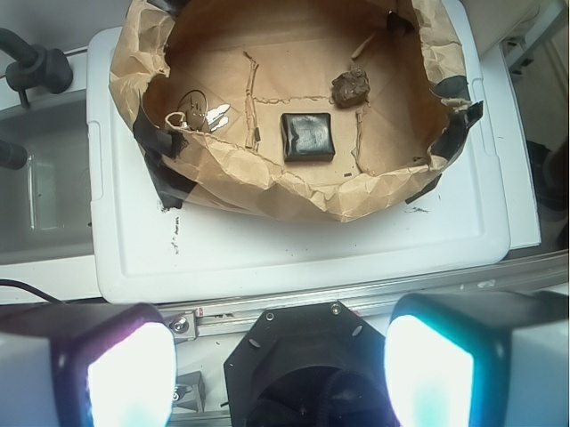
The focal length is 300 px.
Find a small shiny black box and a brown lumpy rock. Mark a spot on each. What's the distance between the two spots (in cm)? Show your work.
Small shiny black box: at (307, 137), depth ≈ 28.0 cm
Brown lumpy rock: at (352, 87), depth ≈ 27.2 cm
Gap in the image plane ≈ 6.2 cm
Depth gap = 28.0 − 27.2 = 0.8 cm
Distance = √(gap in the image plane² + depth gap²) = √(6.2² + 0.8²) = 6.3 cm
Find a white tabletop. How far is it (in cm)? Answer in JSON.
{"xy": [294, 245], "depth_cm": 28.8}
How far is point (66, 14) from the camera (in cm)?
28.6
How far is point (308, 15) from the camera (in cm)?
29.4
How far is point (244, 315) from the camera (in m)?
0.284
